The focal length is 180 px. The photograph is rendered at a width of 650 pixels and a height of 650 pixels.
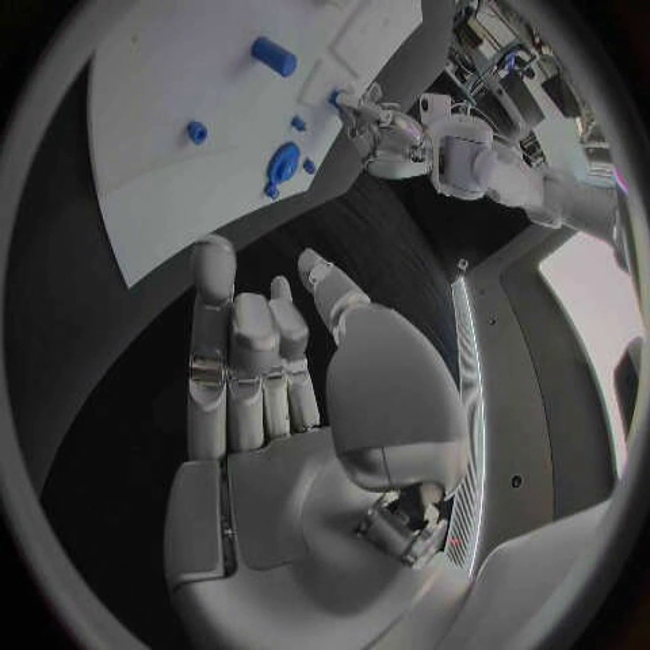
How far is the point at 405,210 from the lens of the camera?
203.3 centimetres

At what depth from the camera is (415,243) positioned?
1749 millimetres

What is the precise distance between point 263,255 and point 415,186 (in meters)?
2.313

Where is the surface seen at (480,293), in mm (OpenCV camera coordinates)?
(1863, -294, 1607)

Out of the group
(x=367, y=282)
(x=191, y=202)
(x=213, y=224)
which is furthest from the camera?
(x=367, y=282)

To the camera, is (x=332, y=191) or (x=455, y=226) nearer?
(x=332, y=191)

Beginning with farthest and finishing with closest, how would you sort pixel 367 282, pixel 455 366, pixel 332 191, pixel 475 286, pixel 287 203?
pixel 475 286 > pixel 455 366 > pixel 367 282 > pixel 332 191 > pixel 287 203

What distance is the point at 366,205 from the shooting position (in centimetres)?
139.9

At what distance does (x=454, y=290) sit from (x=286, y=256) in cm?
228.1

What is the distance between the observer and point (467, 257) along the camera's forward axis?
1.902 m

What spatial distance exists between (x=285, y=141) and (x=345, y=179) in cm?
45.3

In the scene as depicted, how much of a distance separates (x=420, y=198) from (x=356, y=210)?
1.431m

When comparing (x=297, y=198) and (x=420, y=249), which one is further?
(x=420, y=249)

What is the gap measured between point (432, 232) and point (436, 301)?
1.061 metres

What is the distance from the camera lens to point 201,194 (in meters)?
0.156

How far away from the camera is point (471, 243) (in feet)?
5.930

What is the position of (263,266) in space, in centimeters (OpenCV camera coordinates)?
(-22.4, -18.9, 69.4)

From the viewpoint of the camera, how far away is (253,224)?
1.057 feet

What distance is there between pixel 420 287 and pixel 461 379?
2.499 ft

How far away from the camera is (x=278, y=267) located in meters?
0.729

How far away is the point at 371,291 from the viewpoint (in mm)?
995

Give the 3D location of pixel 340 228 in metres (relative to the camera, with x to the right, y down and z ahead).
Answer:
(0.133, -0.483, 1.066)
